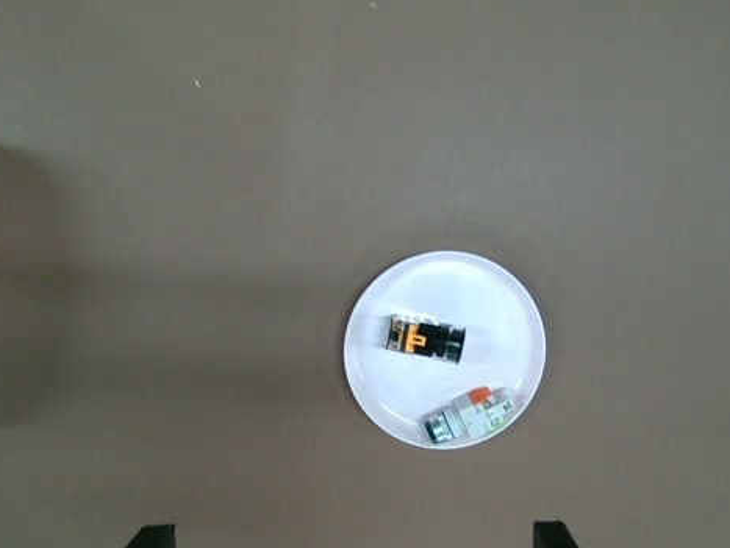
Question: How much distance separates the camera from the spot at pixel (727, 164) in centimeters? Tell me briefly.
Answer: Estimated at 54.4 centimetres.

Question: What's the camera's distance to the spot at pixel (38, 147) in centimeters? Tell me briefly.
Answer: Looks like 55.2 centimetres.

Question: Depth to the spot at pixel (644, 508), please. (Unit: centimeters) Tell me briefly.
Answer: Estimated at 57.2 centimetres.

Question: More than 83 centimetres between the camera and the spot at pixel (693, 476)?
Answer: No.

Question: For this image, is the spot at pixel (229, 498) less than 30 centimetres away from the camera?
Answer: No.

Question: How far is the spot at pixel (682, 411) from me, looking through this camera in centimeters? Tell me briefly.
Answer: The camera is 56.3 centimetres from the spot at pixel (682, 411).

Question: What's the camera depth reading for the spot at pixel (499, 434) in centimeters? Tell me briefly.
Answer: Roughly 56.8 centimetres from the viewpoint.

